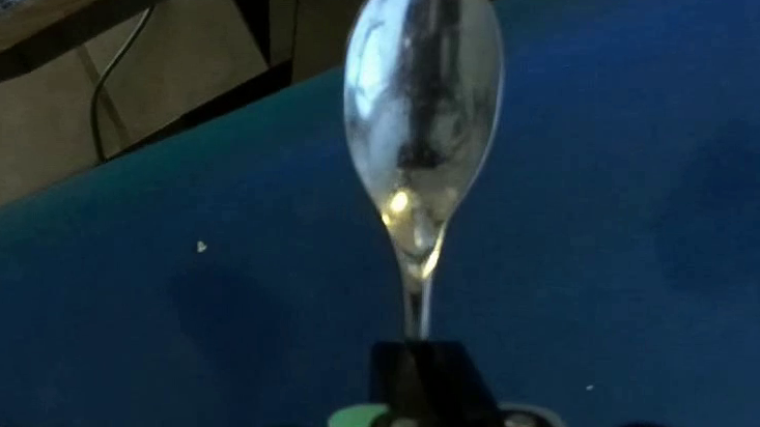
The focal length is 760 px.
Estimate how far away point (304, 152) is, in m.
0.267
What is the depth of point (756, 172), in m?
0.275
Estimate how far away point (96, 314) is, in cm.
26.6
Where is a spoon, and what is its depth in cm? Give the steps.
Location: (423, 89)
Endpoints: (347, 145), (491, 145)
Size in pixels = 491 - 347 = 144 px
Real size: about 3.2 cm
Depth = focal length * real size / size in pixels = 760 * 3.2 / 144 = 16.9 cm
